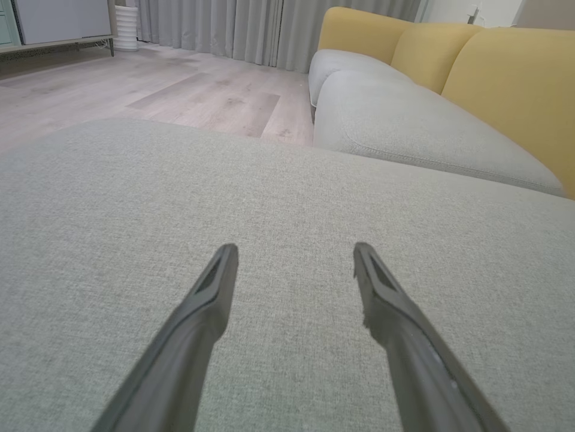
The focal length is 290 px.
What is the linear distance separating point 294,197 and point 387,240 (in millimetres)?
97

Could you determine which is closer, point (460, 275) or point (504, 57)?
point (460, 275)

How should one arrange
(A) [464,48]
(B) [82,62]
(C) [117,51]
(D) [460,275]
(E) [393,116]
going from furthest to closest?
(C) [117,51] > (B) [82,62] > (A) [464,48] > (E) [393,116] > (D) [460,275]

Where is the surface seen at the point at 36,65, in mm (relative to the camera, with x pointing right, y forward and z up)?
(-1651, 1924, 991)

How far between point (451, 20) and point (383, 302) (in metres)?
2.886

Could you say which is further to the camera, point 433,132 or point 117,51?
point 117,51

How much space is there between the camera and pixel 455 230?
0.281m

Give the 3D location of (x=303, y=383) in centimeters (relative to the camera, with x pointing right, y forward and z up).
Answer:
(0.9, 15.2, -9.0)

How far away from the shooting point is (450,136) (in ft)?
2.246

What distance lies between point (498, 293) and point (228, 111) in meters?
1.736

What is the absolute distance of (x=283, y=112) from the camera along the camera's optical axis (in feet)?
6.279

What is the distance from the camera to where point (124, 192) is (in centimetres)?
26.3

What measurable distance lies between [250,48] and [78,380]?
12.364ft

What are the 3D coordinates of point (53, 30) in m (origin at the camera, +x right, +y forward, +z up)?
(-1.469, 1.830, 1.164)

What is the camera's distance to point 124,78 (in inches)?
77.82

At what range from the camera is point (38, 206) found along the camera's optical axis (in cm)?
23.6

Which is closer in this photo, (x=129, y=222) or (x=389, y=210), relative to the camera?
(x=129, y=222)

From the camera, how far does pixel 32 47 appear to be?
5.656 feet

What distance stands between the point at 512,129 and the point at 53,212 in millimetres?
1183

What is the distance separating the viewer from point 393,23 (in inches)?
94.45

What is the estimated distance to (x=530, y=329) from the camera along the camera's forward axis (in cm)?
19.7

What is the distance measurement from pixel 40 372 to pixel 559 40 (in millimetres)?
1316

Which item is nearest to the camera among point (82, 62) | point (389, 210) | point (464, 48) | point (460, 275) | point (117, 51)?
point (460, 275)
